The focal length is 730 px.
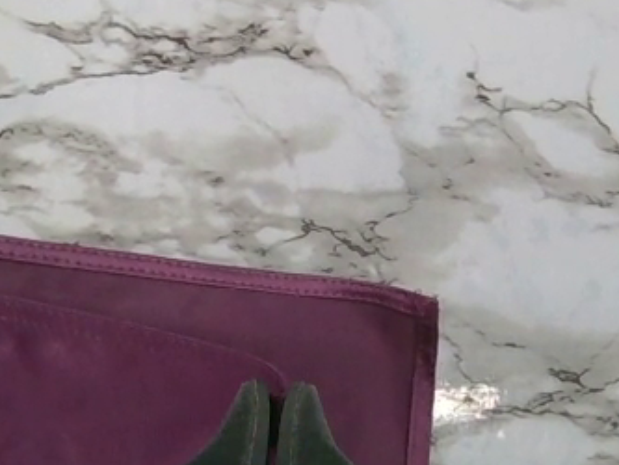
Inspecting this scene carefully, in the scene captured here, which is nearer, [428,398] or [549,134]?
[428,398]

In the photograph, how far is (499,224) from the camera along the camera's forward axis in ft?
0.930

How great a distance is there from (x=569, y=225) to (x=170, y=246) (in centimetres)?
15.6

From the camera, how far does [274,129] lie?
0.271m

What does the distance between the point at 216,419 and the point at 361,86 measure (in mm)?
135

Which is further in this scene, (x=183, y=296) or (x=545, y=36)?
(x=545, y=36)

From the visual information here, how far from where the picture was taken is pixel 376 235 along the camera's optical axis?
0.889 feet

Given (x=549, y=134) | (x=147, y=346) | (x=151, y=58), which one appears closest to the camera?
(x=147, y=346)

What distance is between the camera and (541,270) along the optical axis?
283 millimetres

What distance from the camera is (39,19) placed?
0.260 metres

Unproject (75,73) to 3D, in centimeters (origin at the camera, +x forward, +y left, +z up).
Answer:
(25.9, 8.1, 5.4)

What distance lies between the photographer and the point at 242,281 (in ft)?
0.839

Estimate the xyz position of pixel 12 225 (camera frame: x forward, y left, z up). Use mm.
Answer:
(243, 99, 2)

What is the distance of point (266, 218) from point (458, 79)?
96 millimetres

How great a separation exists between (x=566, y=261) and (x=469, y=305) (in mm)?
46

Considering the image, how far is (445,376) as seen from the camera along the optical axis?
265 millimetres

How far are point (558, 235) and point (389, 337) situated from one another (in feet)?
0.272

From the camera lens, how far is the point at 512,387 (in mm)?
270

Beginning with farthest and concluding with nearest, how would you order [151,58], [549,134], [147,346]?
[549,134] > [151,58] > [147,346]

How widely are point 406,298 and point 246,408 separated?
0.455ft

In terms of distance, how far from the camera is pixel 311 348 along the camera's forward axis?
10.08 inches

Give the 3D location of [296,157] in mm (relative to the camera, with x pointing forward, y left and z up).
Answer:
(271, 5, 27)

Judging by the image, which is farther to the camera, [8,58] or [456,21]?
[456,21]
